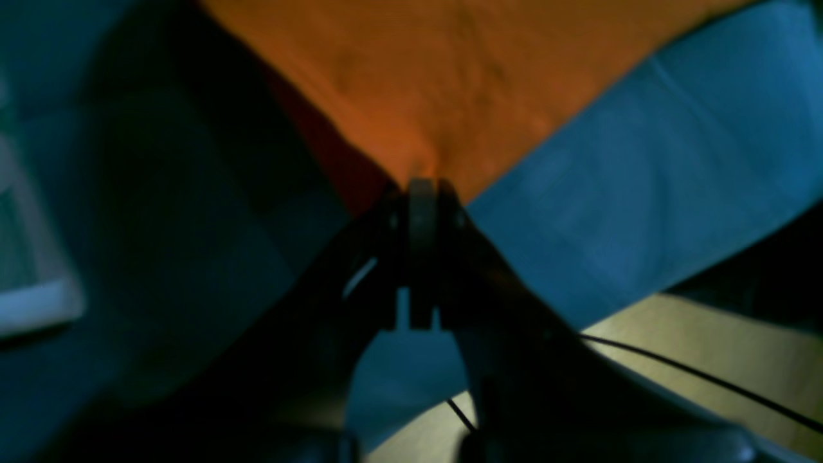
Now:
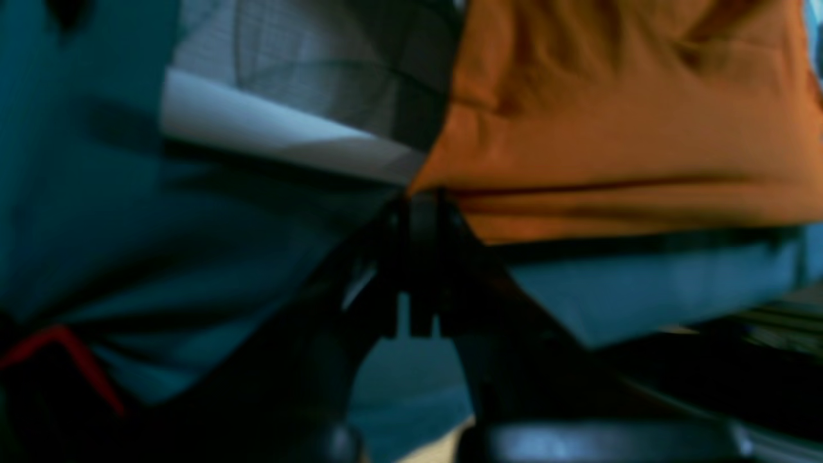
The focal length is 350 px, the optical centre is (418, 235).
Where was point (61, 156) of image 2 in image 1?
out of view
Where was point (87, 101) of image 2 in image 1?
out of view
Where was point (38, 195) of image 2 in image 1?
out of view
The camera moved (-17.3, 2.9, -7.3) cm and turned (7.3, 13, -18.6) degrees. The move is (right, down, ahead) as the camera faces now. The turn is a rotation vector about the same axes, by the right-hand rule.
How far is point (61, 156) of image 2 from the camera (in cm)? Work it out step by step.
Same point in image 1: out of view, so can't triangulate
Depth by eye ≈ 10.1 cm
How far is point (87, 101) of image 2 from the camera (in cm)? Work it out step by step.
Same point in image 1: out of view, so can't triangulate
Depth by eye ≈ 10.2 cm
